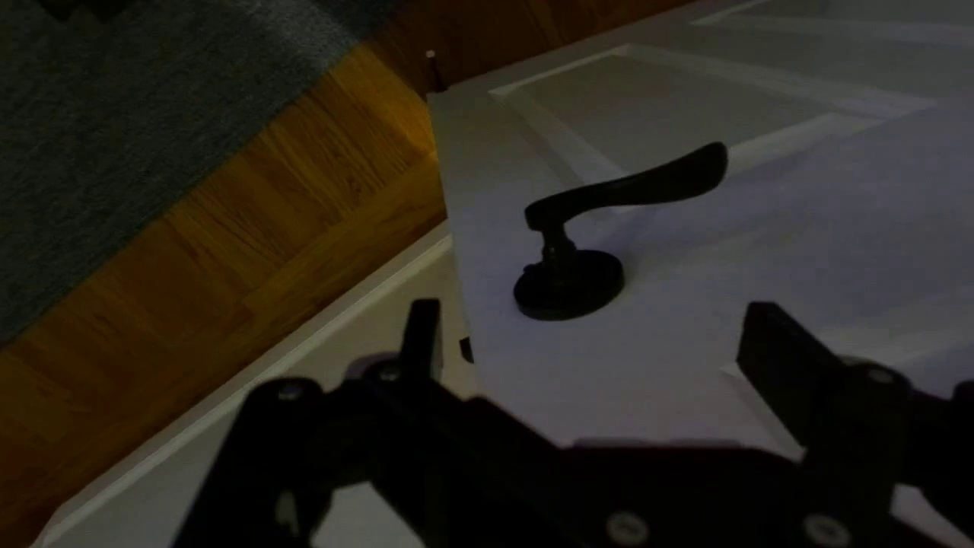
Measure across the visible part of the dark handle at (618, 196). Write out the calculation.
Actual span ≈ 10.7 cm
Edge pixels: (529, 226), (727, 161)
Apparent span = √((727 − 529)² + (226 − 161)²) = 208 px
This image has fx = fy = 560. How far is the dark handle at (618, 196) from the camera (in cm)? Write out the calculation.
Distance from the camera = focal length × actual span / apparent span = 560 × 10.7 / 208 = 28.8 cm
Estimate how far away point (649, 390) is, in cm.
23.7
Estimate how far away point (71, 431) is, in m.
1.372
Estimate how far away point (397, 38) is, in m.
1.088
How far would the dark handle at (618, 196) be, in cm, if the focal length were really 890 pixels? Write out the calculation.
Distance from the camera = focal length × actual span / apparent span = 890 × 10.7 / 208 = 45.8 cm
